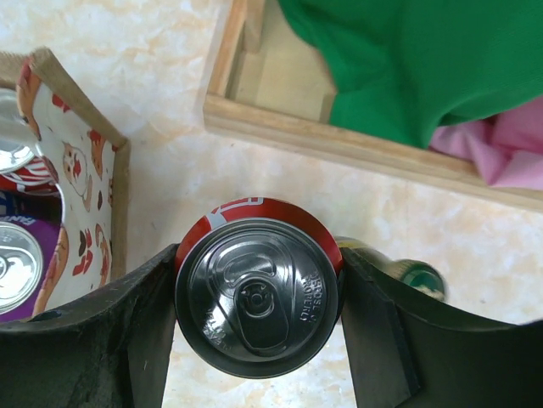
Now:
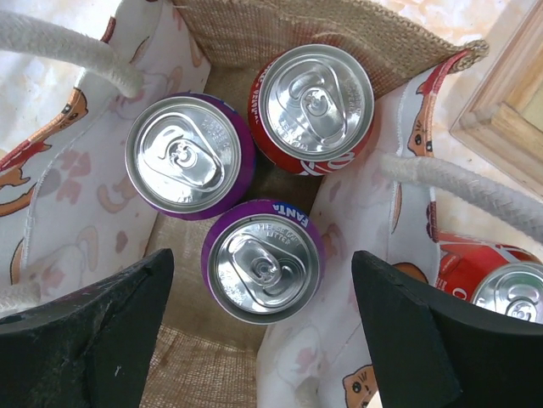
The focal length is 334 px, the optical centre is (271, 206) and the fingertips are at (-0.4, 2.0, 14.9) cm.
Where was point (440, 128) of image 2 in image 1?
[199, 130]
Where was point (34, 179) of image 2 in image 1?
out of view
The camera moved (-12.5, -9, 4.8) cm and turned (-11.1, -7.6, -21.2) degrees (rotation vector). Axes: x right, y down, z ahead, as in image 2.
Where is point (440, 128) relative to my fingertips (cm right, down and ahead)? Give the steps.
In image 1: (199, 130)
Lens distortion: small
Without the rotation = (199, 130) rotated by (11.1, 7.6, 21.2) degrees = (286, 46)
Disparity in x = 286 - 440 = -154 px
Pixels from centre = 286 - 271 = 15 px
Depth = (focal length * move right - pixels from centre * move ahead) / disparity = (334 * (-12.5) - 15 * 4.8) / (-154) = (-4175 - 72) / (-154) = -4247 / (-154) = 27.6 cm
Right of the camera ~ 14.2 cm
Down from the camera ~ -6.5 cm
Offset = (right, down, depth) - fingertips = (14.2, -6.5, 27.6) - (-0.4, 2.0, 14.9) = (14.6, -8.5, 12.7) cm
Is that point where the fingertips would close? no
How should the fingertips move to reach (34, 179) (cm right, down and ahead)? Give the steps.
In image 1: out of view, so can't triangulate
Estimated depth ~ 13.6 cm
Right of the camera = (x - centre x) * depth / focal length = (34 - 271) * 13.6 / 334 = -9.7 cm
Down from the camera = (y - centre y) * depth / focal length = (179 - 206) * 13.6 / 334 = -1.1 cm
Offset = (right, down, depth) - fingertips = (-9.7, -1.1, 13.6) - (-0.4, 2.0, 14.9) = (-9.3, -3.1, -1.3) cm
Is that point where the fingertips would close? no
